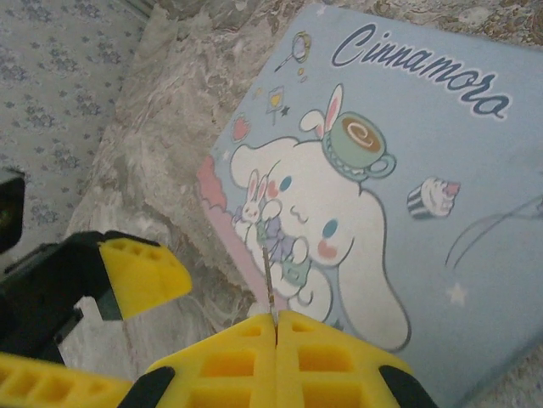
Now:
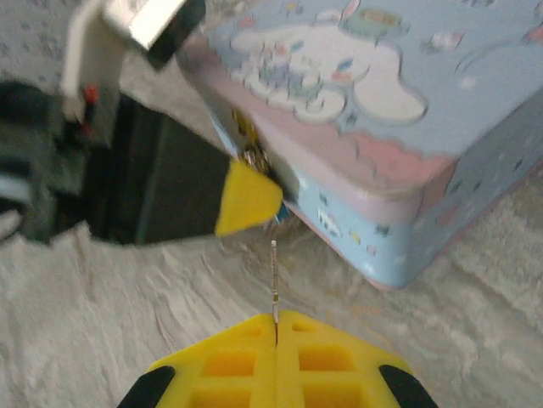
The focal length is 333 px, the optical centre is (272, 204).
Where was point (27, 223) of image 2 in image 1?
moved
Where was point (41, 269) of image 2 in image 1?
[102, 349]
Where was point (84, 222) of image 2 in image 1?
moved
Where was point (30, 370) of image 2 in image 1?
out of view
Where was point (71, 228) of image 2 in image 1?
moved
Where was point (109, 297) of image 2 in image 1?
hidden
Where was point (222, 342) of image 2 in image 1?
on the gripper
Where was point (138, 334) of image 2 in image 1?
out of view
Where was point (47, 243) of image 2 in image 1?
moved
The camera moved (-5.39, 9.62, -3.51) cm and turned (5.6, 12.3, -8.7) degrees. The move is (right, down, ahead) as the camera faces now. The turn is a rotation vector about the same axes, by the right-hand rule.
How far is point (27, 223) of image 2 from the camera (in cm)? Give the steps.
In image 1: it moved, so can't triangulate
Depth by eye ≈ 12.1 cm
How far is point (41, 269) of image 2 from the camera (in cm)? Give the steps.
In image 1: (102, 349)
Lens distortion: small
With the camera's turn undone = (102, 349) rotated by (-5.6, -12.3, 8.7) degrees = (-42, 378)
Parallax in y = 378 - 269 = 109 px
Pixels from centre = 378 - 204 = 174 px
Depth = (focal length * move down - pixels from centre * move ahead) / parallax = (333 * 9.62 - 174 * (-3.51)) / 109 = (3203.46 - (-610.74)) / 109 = 3814.2 / 109 = 35.0 cm
